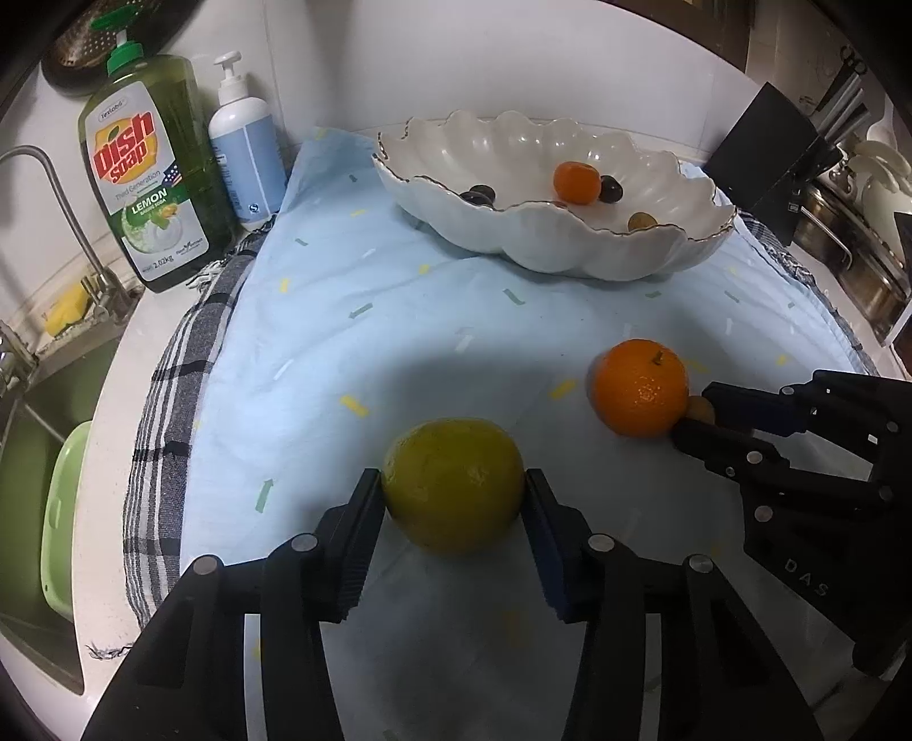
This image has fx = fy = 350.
### depth check: the white pump bottle at (x=247, y=153) vs the checked towel at (x=182, y=399), which is farther
1. the checked towel
2. the white pump bottle
2

### Would the yellow-green lemon at (x=452, y=485) go between two walls 6 cm apart?
1. Yes
2. No
1

### Tell me which of the yellow-green lemon at (x=452, y=485) and the light blue cloth at (x=354, y=341) is more distant from the lens.
1. the yellow-green lemon
2. the light blue cloth
2

### How far away from the viewer does the white scalloped bowl at (x=570, y=251) sit?
1. 16 cm
2. 8 cm
1

### Quick check: how far is the white scalloped bowl at (x=570, y=251) from the light blue cloth at (x=354, y=341)?
1. 12 cm
2. 27 cm
3. 6 cm
4. 3 cm
1

